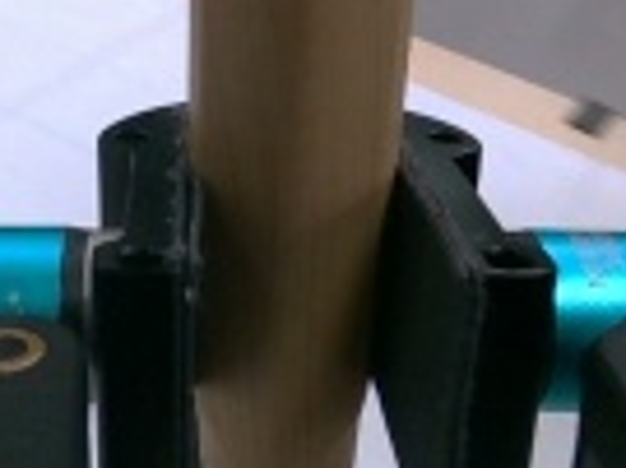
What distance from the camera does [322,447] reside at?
0.108 meters

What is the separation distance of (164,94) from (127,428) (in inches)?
17.73

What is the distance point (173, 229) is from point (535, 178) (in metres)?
0.484

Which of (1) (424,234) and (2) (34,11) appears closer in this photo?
(1) (424,234)

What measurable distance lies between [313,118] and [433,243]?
0.015 metres

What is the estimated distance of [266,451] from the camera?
106mm

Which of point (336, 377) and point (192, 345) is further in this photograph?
point (336, 377)

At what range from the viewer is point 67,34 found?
0.544m

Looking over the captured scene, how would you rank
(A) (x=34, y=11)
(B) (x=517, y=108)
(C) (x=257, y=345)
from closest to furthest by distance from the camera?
1. (C) (x=257, y=345)
2. (A) (x=34, y=11)
3. (B) (x=517, y=108)

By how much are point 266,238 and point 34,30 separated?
48.7 cm

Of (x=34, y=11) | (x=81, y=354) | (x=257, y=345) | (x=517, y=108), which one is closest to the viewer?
(x=81, y=354)

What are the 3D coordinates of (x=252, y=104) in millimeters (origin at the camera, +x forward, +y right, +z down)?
(88, -5, -11)

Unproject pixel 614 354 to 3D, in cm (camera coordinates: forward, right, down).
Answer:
(7.6, 2.1, 0.8)

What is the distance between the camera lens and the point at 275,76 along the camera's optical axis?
0.087 metres

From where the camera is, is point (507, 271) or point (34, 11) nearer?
point (507, 271)

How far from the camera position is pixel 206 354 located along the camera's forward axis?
10.1 cm

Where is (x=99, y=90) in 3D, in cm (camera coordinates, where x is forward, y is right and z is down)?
(50.6, -11.0, -7.4)

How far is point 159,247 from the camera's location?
8.0 cm

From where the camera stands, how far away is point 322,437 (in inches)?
4.23

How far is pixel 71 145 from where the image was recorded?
463mm

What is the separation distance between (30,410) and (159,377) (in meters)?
0.018

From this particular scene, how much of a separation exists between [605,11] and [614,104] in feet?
1.639

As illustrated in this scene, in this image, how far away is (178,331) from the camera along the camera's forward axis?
8.0 centimetres
